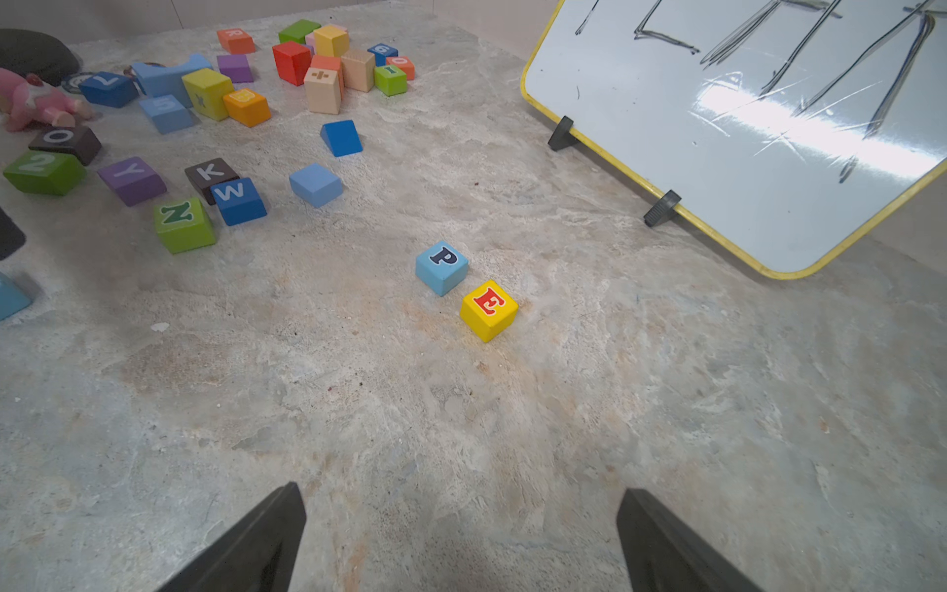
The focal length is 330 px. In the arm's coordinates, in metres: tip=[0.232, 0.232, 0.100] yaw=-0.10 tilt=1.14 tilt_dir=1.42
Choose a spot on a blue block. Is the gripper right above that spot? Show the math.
Blue block: at (442, 266)
Where the gripper would land: (438, 546)
Error right in the image ≈ -0.006 m
Error up in the image ≈ 0.160 m
Image right, in the arm's axes = (cos(yaw), sin(yaw)) = (cos(-0.10), sin(-0.10)) = (0.995, -0.100)
Image up, in the arm's axes = (-sin(yaw), cos(yaw)) = (0.100, 0.995)
Move = error right × image right + error up × image up = -0.006 × (0.995, -0.100) + 0.160 × (0.100, 0.995) = (0.010, 0.160) m
New position = tip + move = (0.232, 0.232) + (0.010, 0.160) = (0.242, 0.392) m
Length of the move = √(0.010² + 0.160²) = 0.160 m
Lined up (within 0.02 m)? 0.160 ≥ 0.02, so no
